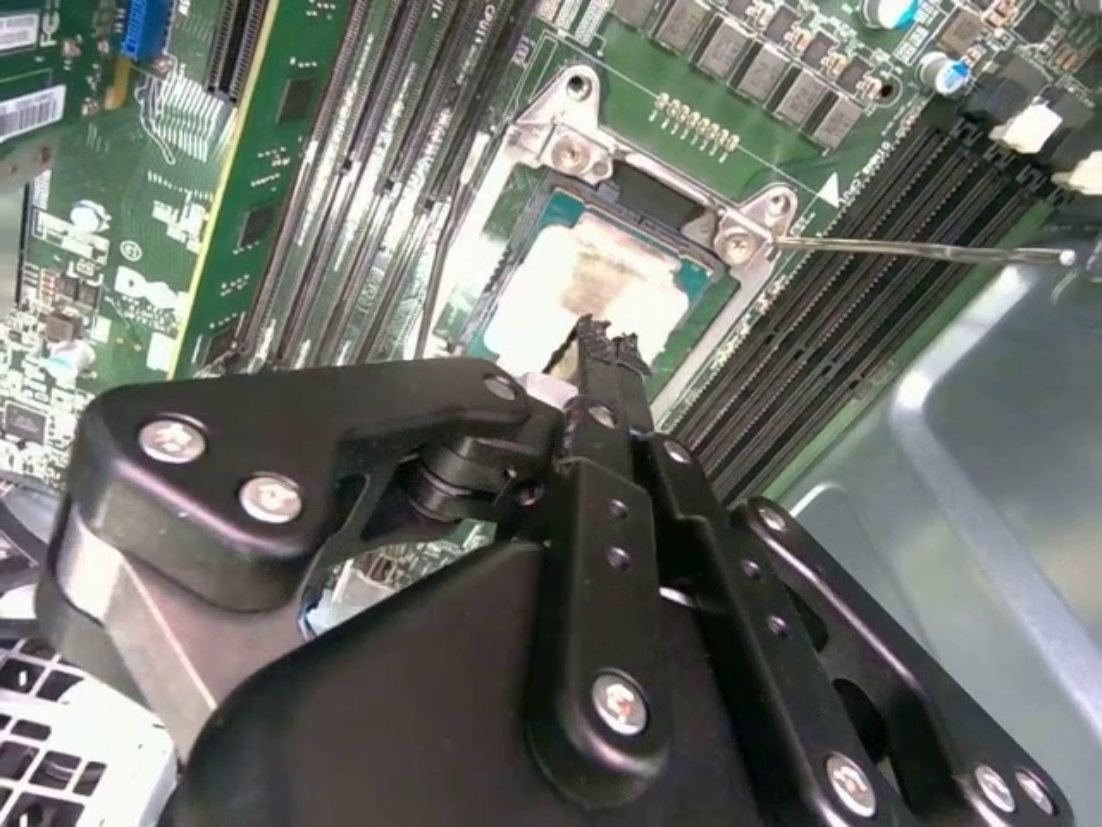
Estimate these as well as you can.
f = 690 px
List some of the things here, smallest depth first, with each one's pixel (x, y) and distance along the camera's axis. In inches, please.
1. green RAM module: [291, 68], 5.1 in
2. green motherboard: [224, 185], 5.1 in
3. black RAM slot: [233, 50], 5.5 in
4. white plastic connector: [1027, 131], 5.5 in
5. cylindrical capacitor: [942, 74], 5.6 in
6. white plastic connector: [1085, 178], 5.7 in
7. black RAM slot: [391, 64], 5.8 in
8. black RAM slot: [482, 76], 5.9 in
9. black RAM slot: [410, 142], 6.2 in
10. black RAM slot: [445, 181], 6.4 in
11. black RAM slot: [841, 317], 7.2 in
12. cylindrical capacitor: [68, 360], 7.5 in

